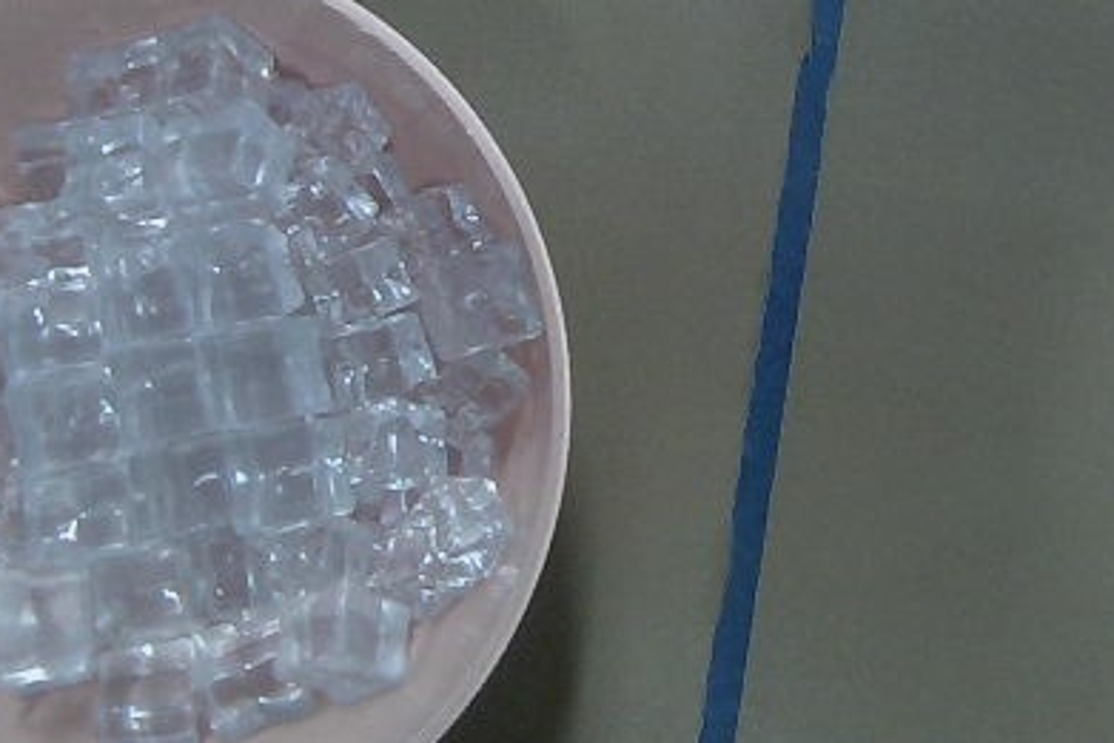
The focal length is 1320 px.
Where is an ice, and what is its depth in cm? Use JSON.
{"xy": [146, 718], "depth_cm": 31.5}
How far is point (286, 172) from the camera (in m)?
0.32
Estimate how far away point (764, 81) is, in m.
0.37
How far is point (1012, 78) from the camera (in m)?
0.37
